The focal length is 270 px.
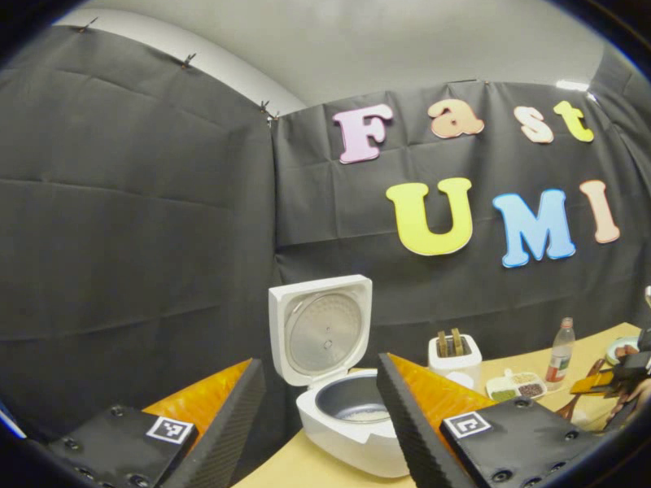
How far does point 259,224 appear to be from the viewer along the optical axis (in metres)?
1.135

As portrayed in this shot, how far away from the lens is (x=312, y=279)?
1089mm

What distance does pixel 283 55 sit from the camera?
6.711ft

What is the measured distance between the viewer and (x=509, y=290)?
30.67 inches

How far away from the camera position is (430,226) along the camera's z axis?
0.945 meters

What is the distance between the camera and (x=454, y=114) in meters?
0.969

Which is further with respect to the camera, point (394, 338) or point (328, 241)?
point (328, 241)

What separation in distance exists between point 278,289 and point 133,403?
62.5 centimetres

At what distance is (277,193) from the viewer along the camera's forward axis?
1267 millimetres

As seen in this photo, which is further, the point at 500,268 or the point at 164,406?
the point at 500,268

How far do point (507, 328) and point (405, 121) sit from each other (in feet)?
3.630

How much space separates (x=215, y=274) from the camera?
2.854ft

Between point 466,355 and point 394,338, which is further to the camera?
point 394,338

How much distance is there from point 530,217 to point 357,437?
3.279ft

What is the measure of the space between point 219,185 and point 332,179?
50.3cm

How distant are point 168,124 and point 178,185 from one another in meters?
0.276

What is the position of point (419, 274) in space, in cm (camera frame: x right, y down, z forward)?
(35.7, 13.0, 93.2)

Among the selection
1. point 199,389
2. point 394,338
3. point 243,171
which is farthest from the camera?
point 243,171

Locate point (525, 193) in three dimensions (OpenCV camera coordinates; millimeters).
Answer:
(803, -228, 795)

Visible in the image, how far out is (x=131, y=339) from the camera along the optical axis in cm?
52.7

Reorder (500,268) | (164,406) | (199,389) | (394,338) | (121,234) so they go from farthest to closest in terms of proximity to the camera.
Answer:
(394,338) → (500,268) → (121,234) → (199,389) → (164,406)

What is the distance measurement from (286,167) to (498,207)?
1014mm

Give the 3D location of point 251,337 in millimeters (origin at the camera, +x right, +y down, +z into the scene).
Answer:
(-298, 428, 954)
